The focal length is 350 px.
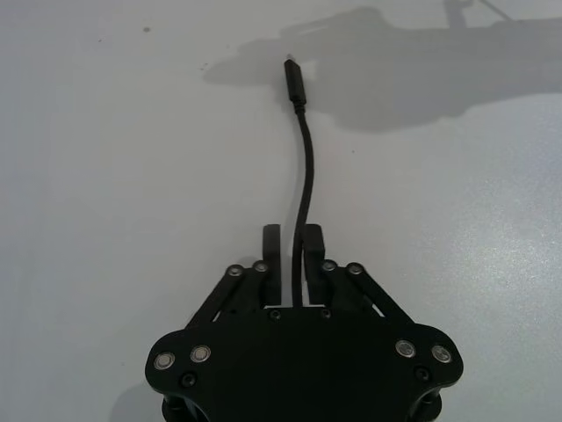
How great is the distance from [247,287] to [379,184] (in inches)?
3.74

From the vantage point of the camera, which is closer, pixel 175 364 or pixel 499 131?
pixel 175 364

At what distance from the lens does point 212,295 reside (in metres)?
0.137

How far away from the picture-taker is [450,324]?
0.510 feet

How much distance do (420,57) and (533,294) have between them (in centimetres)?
16.4

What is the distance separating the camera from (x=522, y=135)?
20.4 centimetres

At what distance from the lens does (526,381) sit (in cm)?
14.5

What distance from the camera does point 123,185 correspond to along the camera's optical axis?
0.617 feet

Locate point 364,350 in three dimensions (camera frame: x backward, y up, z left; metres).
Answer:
(-0.100, -0.040, -0.025)

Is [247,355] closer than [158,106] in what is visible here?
Yes

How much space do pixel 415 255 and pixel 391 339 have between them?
0.252 feet

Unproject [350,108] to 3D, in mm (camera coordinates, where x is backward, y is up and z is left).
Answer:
(-213, 64, -44)

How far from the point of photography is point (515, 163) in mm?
195

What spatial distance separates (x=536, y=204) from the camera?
0.182m

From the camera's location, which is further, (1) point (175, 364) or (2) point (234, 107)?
(2) point (234, 107)

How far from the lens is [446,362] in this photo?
98 mm

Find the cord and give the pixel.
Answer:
(309, 163)
